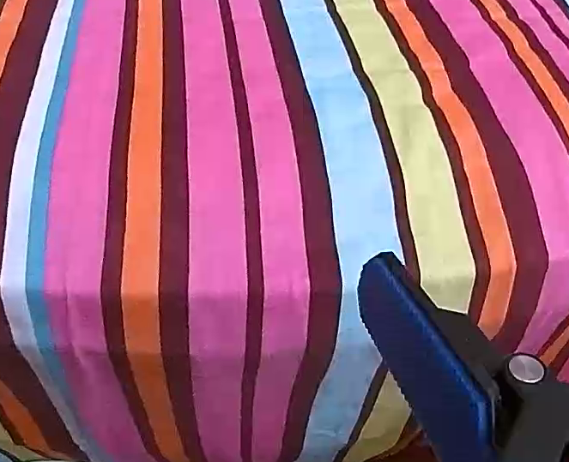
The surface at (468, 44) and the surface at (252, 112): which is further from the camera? The surface at (468, 44)
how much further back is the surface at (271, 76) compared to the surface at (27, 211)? Approx. 6.2 centimetres
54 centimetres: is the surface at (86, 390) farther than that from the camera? No
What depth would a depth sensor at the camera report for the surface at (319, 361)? Approx. 25.8 centimetres
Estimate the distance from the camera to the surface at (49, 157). Approx. 24.2 centimetres
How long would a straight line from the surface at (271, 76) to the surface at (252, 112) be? Approx. 3.2 centimetres
